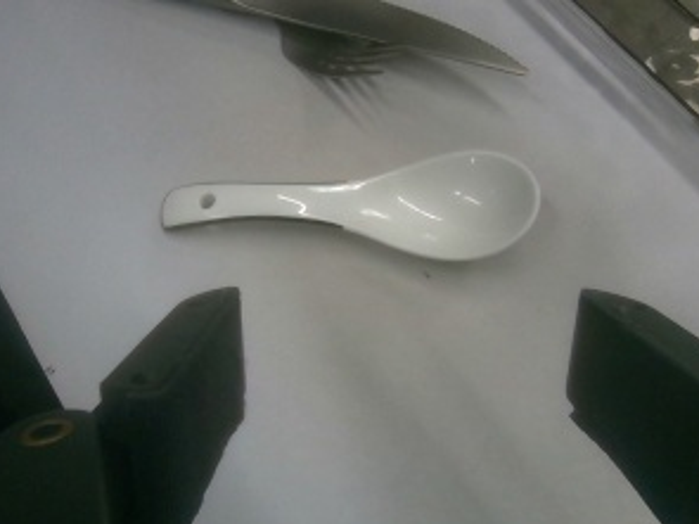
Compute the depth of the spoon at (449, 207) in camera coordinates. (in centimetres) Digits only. 19.5
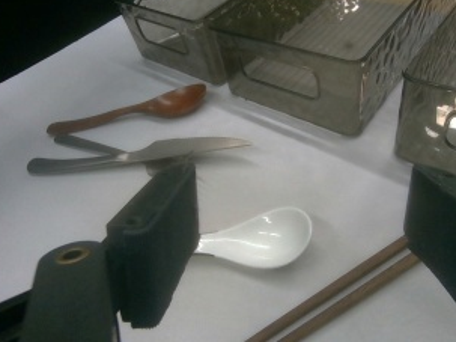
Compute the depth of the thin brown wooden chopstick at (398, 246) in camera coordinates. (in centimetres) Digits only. 21.1
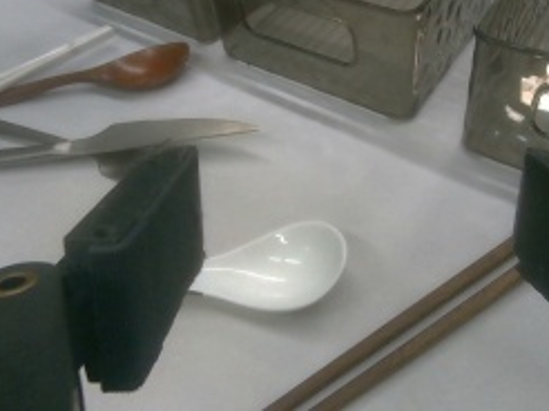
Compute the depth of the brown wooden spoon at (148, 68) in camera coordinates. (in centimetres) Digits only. 32.9
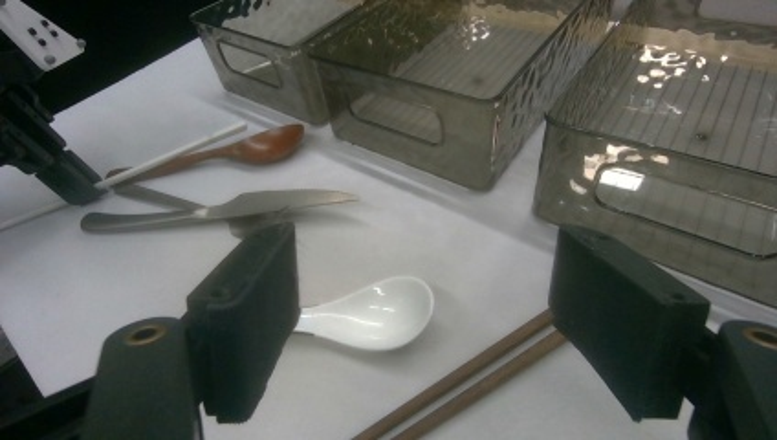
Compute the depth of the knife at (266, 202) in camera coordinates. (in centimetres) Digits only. 28.9
